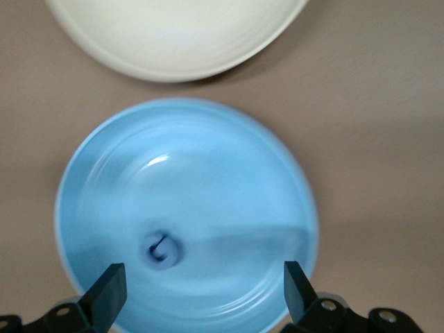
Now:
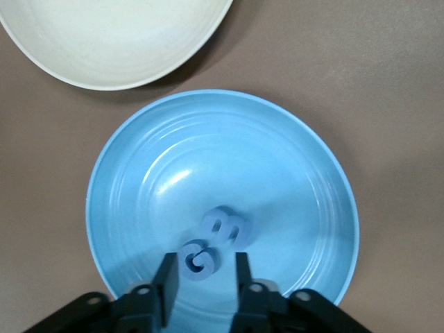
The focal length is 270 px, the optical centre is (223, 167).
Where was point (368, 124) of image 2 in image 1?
[367, 174]
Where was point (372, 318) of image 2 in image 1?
out of view
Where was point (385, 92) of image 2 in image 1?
[392, 153]
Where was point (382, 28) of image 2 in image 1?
[412, 97]
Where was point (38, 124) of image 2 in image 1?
[48, 51]
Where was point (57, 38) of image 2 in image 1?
out of view
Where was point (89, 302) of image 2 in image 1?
on the gripper
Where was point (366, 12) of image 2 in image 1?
[405, 77]
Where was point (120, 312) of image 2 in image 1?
on the gripper
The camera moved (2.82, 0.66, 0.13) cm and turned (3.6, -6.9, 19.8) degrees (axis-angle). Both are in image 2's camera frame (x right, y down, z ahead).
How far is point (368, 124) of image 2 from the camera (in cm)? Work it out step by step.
Same point in image 1: (367, 174)
Lens distortion: small
With the camera's turn undone = (367, 174) rotated by (-3.6, 6.9, -19.8) degrees = (407, 133)
Shift in x = 407 - 368 = 39 px
Pixels from centre = 407 - 223 = 184 px
Depth = (focal length × move right - pixels from centre × move ahead) / shift = (270 × 2.82 - 184 × 0.13) / 39 = (761.4 - 23.92) / 39 = 737.48 / 39 = 18.9 cm
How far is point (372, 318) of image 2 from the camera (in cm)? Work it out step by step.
Same point in image 1: out of view, so can't triangulate
Depth ≈ 20.6 cm
